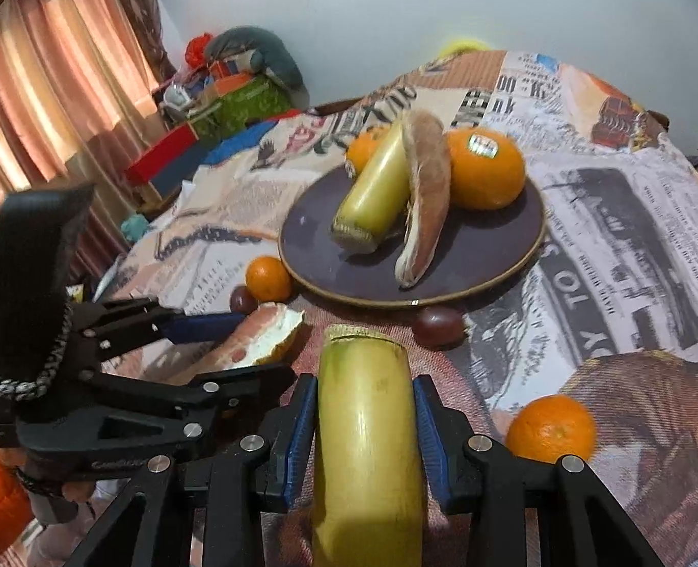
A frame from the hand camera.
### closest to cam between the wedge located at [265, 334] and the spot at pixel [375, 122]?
The wedge located at [265, 334] is closest.

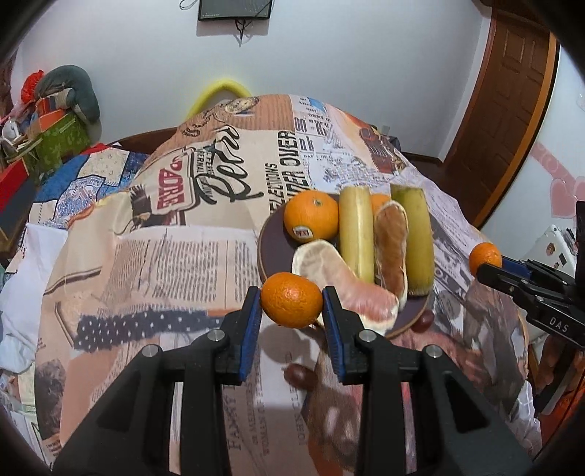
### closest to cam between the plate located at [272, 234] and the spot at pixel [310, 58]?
The plate located at [272, 234] is closest.

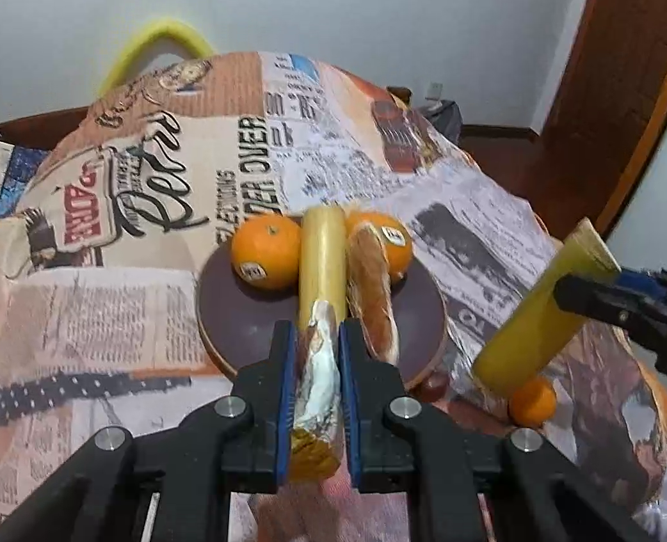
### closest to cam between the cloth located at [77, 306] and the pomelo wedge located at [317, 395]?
The pomelo wedge is closest.

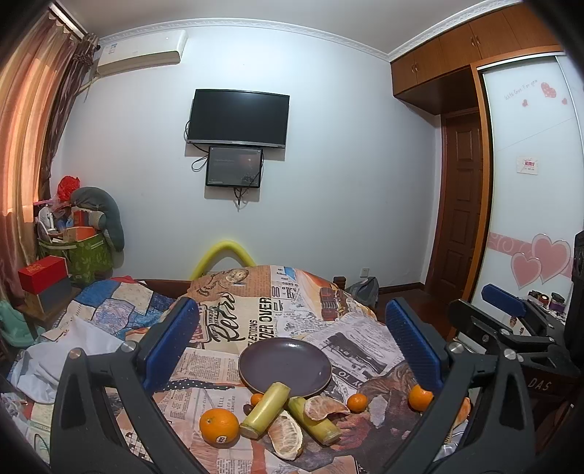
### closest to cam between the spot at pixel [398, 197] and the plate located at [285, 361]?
The plate located at [285, 361] is closest.

